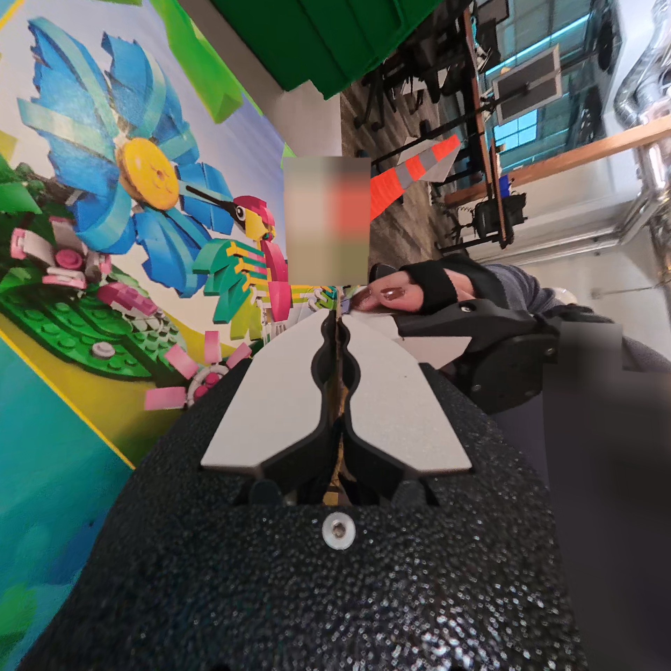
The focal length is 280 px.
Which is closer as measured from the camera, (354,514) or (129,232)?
(354,514)

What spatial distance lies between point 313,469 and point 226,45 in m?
0.269

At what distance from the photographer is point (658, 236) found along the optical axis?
13.399 ft

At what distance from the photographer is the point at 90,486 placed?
0.216 feet

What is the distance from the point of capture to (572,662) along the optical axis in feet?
0.121

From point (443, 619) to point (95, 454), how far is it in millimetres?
79

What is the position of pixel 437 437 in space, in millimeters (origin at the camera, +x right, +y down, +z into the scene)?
(26, 25, 70)

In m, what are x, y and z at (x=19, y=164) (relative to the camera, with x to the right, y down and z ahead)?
(-0.071, -0.039, 0.064)

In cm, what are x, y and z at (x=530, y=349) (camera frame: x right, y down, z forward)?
(10.5, 0.7, 15.1)

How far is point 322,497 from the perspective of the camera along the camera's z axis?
130mm

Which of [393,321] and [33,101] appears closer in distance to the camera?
[33,101]

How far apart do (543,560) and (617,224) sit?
6765mm

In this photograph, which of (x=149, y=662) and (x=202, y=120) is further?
(x=202, y=120)

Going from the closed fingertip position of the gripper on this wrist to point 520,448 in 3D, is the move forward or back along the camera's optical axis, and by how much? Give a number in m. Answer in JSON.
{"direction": "forward", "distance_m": 0.139}

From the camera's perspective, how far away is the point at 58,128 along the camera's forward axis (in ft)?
0.229

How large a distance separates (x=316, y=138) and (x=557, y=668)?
33.6 centimetres

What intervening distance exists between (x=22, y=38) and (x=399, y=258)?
8.681 ft

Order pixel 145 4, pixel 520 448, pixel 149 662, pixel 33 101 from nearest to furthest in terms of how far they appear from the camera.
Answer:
pixel 149 662 < pixel 33 101 < pixel 145 4 < pixel 520 448

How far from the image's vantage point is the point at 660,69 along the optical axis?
12.500ft

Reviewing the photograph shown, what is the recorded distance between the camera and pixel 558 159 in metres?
3.898

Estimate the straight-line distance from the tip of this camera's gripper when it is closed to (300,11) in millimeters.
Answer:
204

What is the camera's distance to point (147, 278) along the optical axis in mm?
84

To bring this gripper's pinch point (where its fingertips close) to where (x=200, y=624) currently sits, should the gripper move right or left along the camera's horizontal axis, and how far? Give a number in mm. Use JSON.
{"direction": "left", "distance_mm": 19}

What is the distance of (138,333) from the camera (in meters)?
0.080

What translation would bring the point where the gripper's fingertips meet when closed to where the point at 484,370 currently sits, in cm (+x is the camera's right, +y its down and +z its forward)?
(8.4, 2.9, 1.6)

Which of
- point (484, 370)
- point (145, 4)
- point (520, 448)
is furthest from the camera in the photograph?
point (520, 448)

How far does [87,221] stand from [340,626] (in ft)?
0.335
